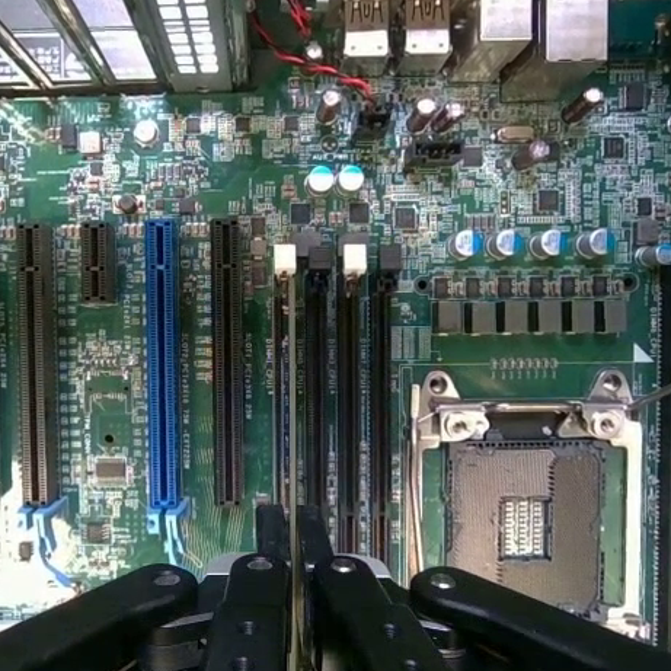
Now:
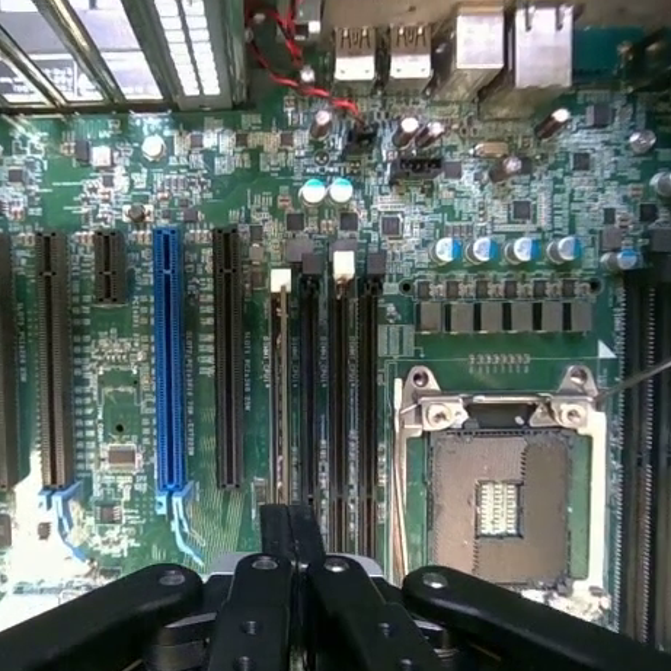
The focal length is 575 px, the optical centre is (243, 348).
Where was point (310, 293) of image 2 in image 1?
[318, 290]
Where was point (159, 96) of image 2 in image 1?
[152, 76]
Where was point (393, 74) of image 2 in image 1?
[408, 50]
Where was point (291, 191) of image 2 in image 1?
[297, 180]
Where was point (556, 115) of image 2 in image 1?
[588, 95]
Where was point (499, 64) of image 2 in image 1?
[528, 36]
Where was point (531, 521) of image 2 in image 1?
[560, 542]
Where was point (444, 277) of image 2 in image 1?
[464, 273]
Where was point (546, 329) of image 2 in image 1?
[576, 331]
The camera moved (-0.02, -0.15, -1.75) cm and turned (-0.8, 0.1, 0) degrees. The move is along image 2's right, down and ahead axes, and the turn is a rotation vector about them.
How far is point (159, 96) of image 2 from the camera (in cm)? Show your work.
Match in image 1: (152, 76)
Lens distortion: small
Corrected for the turn = (152, 76) rotated by (0.8, -0.1, 0) degrees = (150, 66)
Disparity in y = 66 - 96 = -30 px
Pixels from centre = 66 - 348 = -282 px
Depth = (focal length · move down - pixels from centre · move ahead) / disparity = (575 · (-0.15) - (-282) · (-1.75)) / (-30) = (-86.25 - 493.5) / (-30) = -579.75 / (-30) = 19.3 cm
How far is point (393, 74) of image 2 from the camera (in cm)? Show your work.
Match in image 1: (408, 50)
Lens distortion: small
Corrected for the turn = (408, 50) rotated by (0.8, -0.1, 0) degrees = (408, 40)
Disparity in y = 40 - 74 = -34 px
Pixels from centre = 40 - 348 = -308 px
Depth = (focal length · move down - pixels from centre · move ahead) / disparity = (575 · (-0.15) - (-308) · (-1.75)) / (-34) = (-86.25 - 539) / (-34) = -625.25 / (-34) = 18.4 cm
